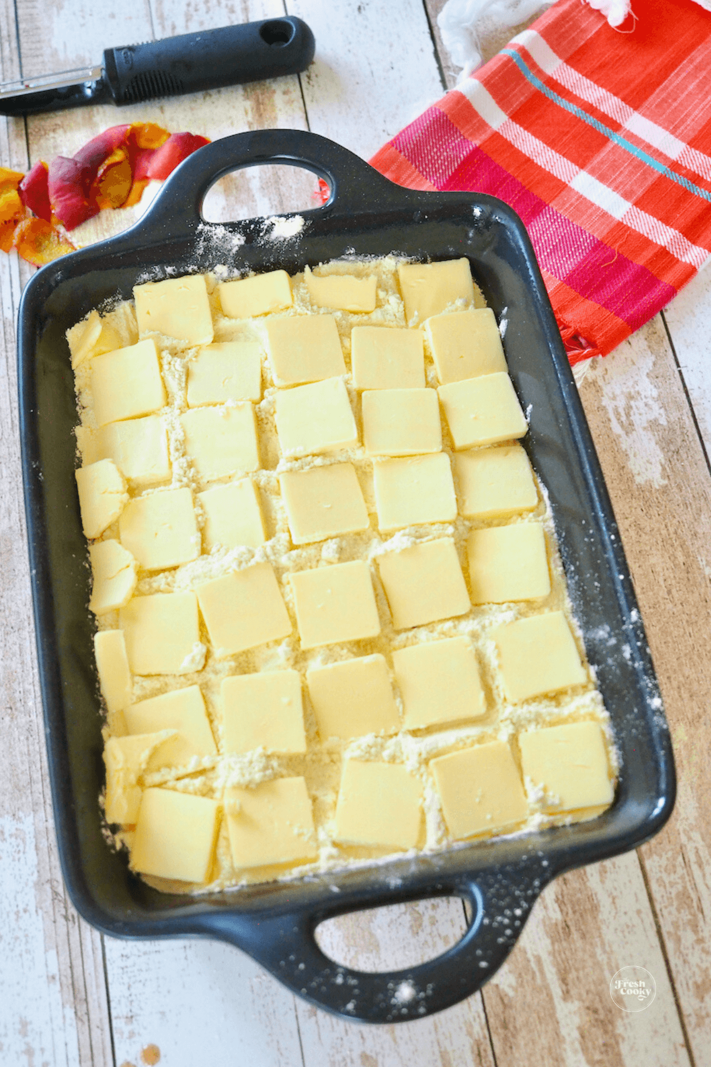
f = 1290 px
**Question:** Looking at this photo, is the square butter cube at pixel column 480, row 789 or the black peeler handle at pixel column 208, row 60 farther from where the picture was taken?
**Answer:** The black peeler handle.

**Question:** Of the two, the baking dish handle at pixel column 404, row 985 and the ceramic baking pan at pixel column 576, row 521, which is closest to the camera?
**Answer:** The baking dish handle.

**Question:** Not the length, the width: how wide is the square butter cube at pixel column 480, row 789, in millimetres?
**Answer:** 36 millimetres.

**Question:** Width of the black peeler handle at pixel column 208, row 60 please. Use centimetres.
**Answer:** 3.3 centimetres.

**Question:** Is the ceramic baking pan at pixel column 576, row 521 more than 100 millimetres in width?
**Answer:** Yes.

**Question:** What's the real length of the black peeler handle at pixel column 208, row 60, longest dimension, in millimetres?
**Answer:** 117 millimetres.

